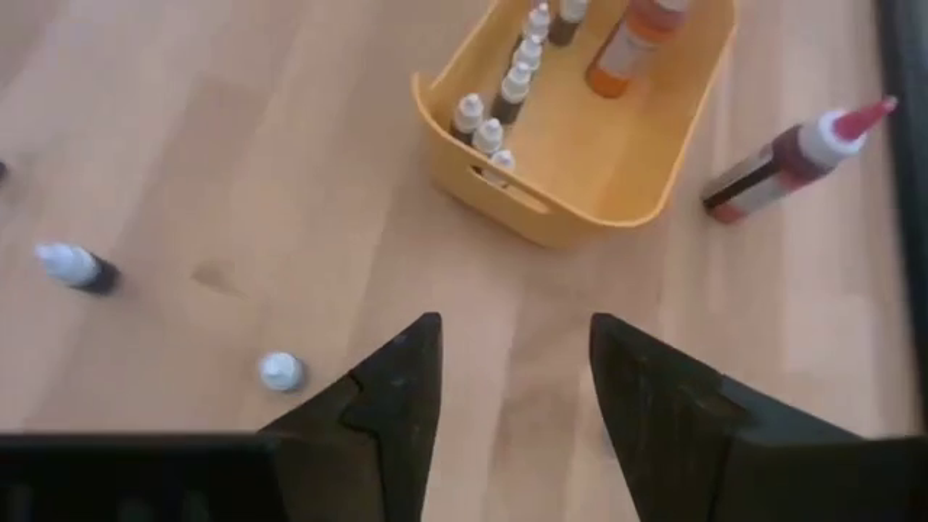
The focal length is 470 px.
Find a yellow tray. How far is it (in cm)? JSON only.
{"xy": [598, 147], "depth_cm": 33.4}
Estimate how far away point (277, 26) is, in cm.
32.3
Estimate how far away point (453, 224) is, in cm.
30.2
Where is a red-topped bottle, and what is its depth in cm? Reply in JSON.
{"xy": [809, 150], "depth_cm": 26.4}
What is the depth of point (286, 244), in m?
0.28
